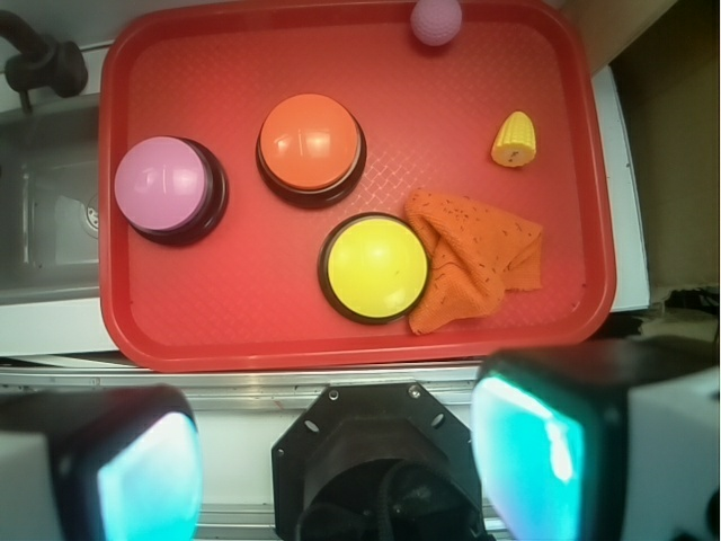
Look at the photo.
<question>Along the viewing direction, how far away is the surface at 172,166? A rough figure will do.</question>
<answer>Roughly 11 inches from the viewpoint.</answer>
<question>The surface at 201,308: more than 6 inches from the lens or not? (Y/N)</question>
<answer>Y.</answer>
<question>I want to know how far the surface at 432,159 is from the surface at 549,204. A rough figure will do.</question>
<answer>That's roughly 4 inches.</answer>
